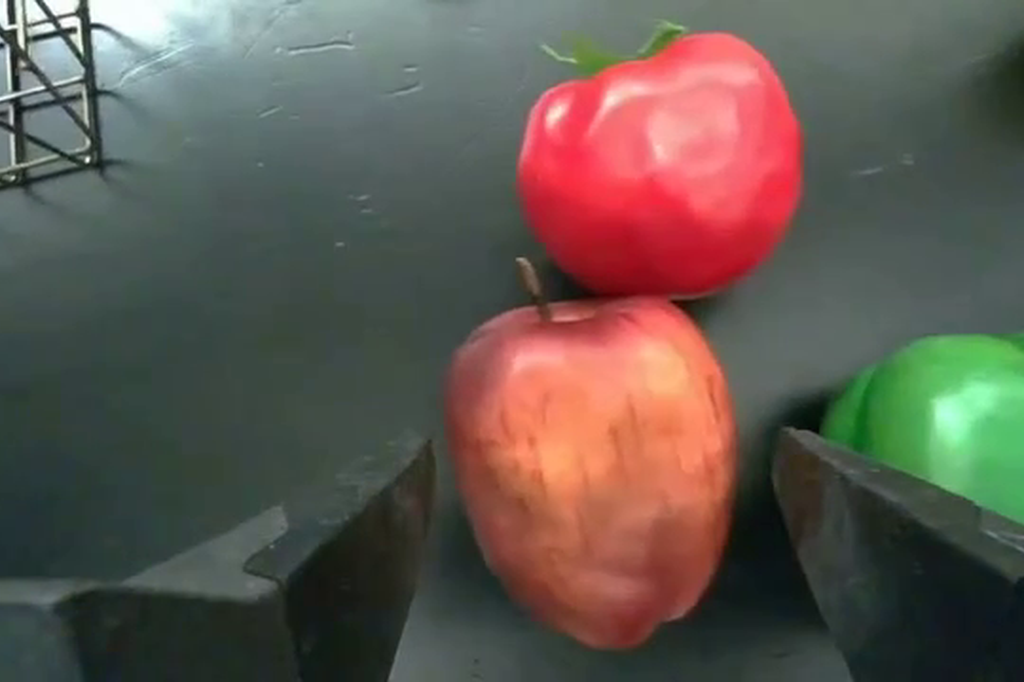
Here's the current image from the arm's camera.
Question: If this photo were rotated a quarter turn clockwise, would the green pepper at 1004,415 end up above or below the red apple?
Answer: below

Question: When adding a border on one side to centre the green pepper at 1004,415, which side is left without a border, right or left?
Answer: left

